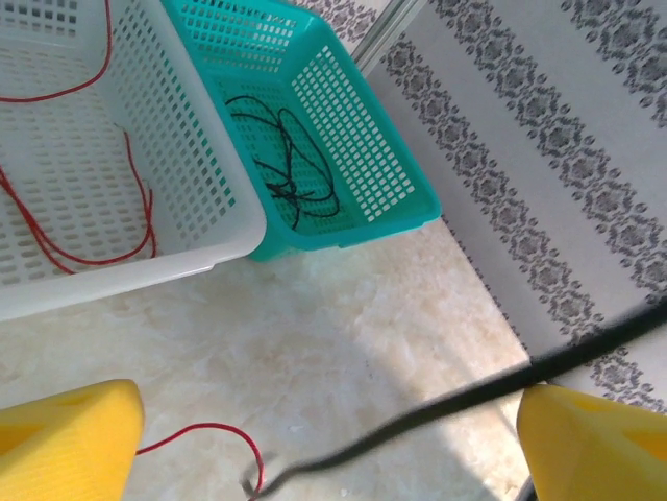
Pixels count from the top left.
In the gripper's forward direction, the gap from the tips to the white basket located at 64,159 measures 29.4 cm.
The left-right offset of the white basket located at 64,159 with respect to the end effector is 23.9 cm to the left.
